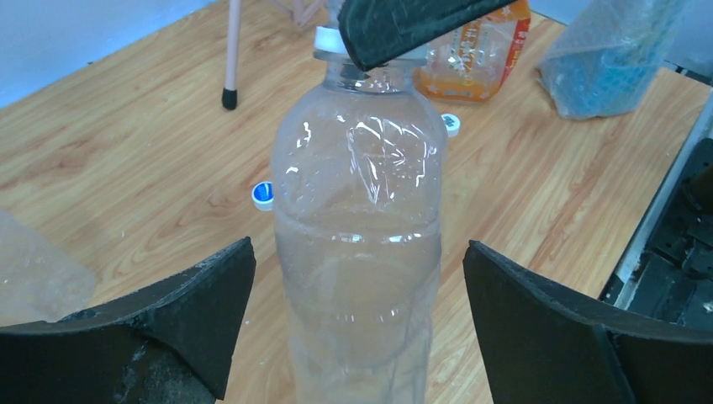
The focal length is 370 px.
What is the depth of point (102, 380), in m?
0.063
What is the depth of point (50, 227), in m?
0.387
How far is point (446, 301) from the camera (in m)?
0.348
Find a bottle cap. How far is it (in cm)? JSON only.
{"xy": [323, 37], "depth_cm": 10.2}
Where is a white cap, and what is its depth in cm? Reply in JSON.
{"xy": [263, 198], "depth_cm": 39.3}
